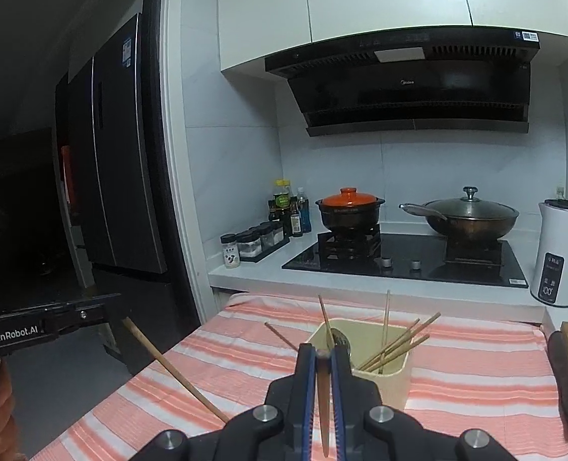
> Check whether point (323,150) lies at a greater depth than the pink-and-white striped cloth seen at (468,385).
yes
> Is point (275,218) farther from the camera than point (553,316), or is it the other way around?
point (275,218)
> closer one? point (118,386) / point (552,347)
point (552,347)
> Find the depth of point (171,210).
approx. 97.0 centimetres
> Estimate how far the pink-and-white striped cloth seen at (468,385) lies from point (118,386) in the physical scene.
approx. 198.4 centimetres
